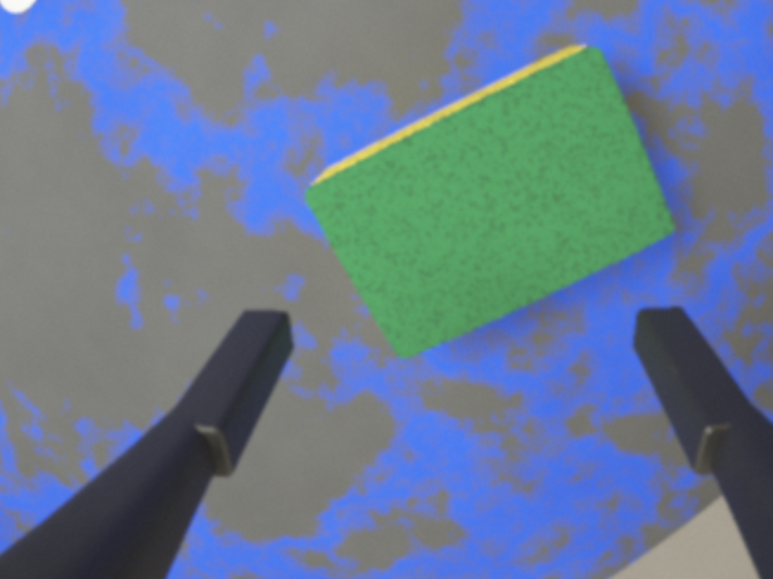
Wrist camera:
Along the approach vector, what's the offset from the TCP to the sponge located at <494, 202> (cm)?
6.7 cm
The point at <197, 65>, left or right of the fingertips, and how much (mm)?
Left: 92 mm
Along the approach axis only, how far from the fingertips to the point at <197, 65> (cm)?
9.8 cm
